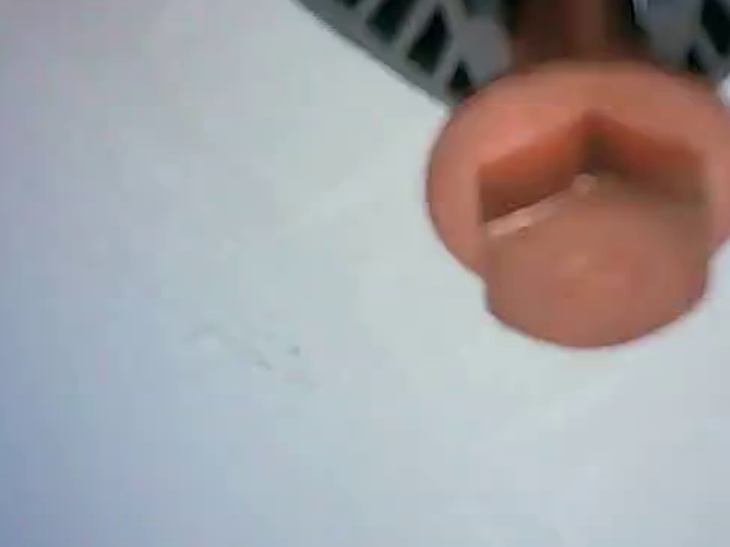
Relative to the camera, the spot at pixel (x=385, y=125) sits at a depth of 30 centimetres.
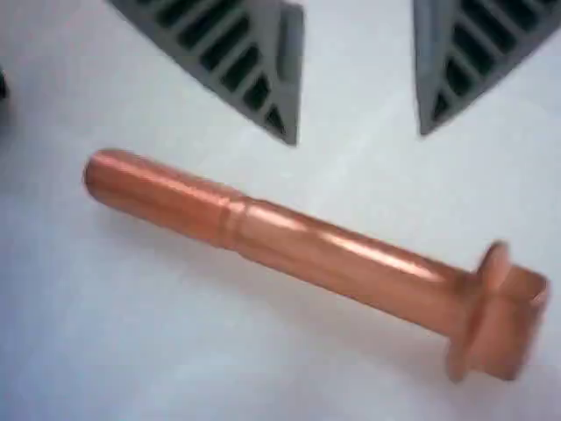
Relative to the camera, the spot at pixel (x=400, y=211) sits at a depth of 16 centimetres.
